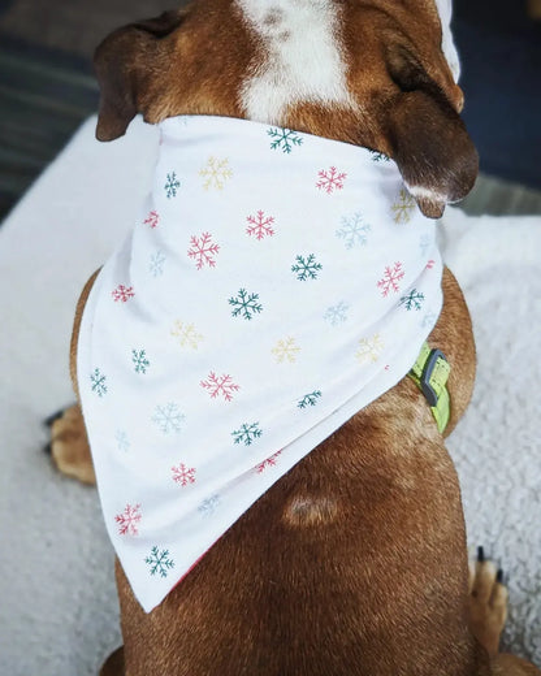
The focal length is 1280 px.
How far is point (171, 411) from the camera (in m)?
0.872
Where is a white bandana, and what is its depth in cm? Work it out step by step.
Pixel: (242, 328)
Edge pixels: (121, 562), (343, 144)
Apparent span = sqrt((343 - 121)^2 + (562 - 144)^2) = 473 px
Real span ≈ 32.0 cm
Distance from the camera = focal length * real span / apparent span = 1280 * 32.0 / 473 = 86.6 cm
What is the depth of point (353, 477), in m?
0.868
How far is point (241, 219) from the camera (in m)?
0.844
